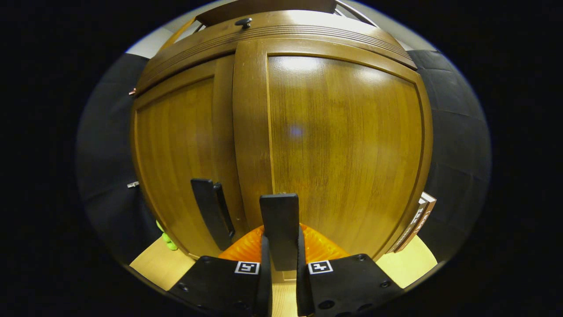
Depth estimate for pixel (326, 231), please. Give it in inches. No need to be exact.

7 in from the camera.

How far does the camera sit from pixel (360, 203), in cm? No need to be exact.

Maybe 15 cm.

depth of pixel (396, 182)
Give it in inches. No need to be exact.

6 in.

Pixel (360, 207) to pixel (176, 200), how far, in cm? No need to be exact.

Around 29 cm.

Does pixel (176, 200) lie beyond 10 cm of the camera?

Yes

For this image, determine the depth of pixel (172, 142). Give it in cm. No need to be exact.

The depth is 16 cm.

